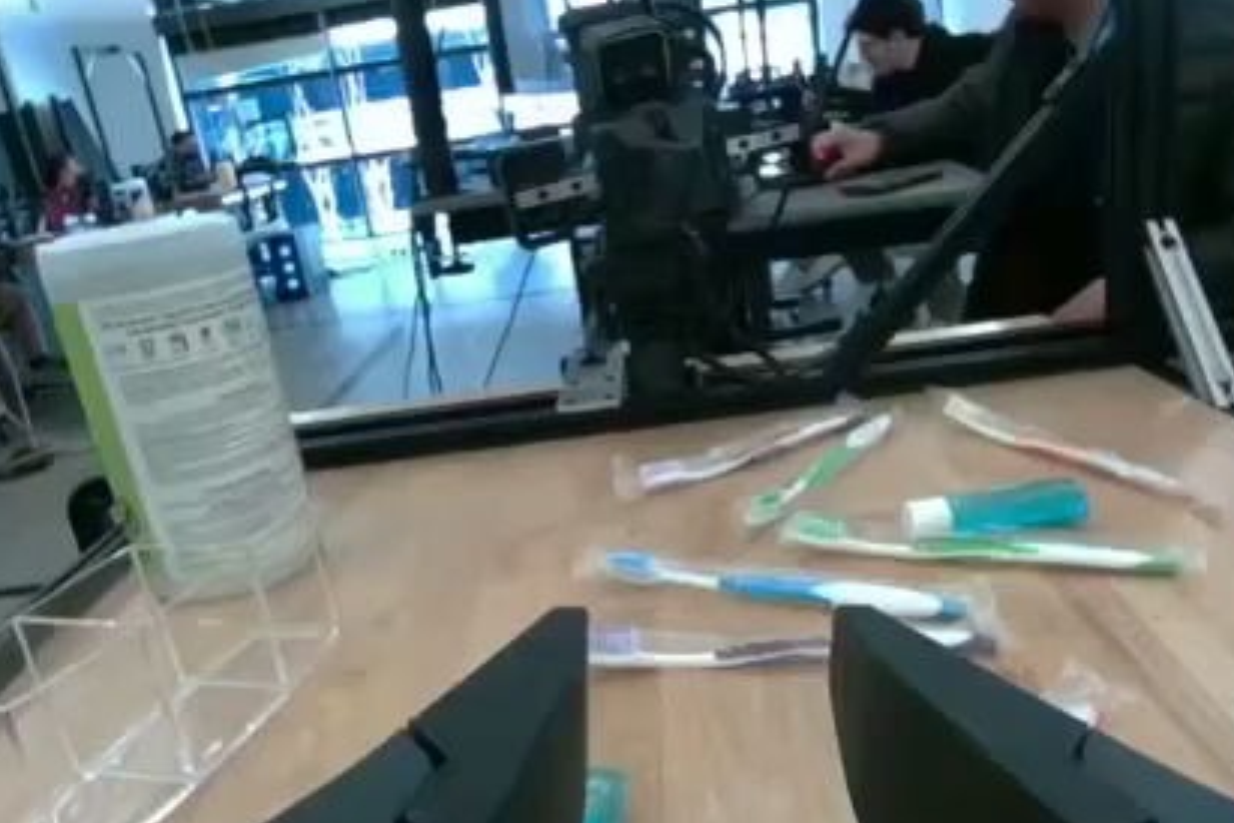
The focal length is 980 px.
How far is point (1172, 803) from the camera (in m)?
0.06
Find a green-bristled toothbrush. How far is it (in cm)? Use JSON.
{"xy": [770, 503], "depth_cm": 58.0}
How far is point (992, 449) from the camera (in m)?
0.61
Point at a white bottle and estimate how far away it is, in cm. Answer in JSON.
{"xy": [148, 280], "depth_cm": 50.3}
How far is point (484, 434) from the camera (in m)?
0.76
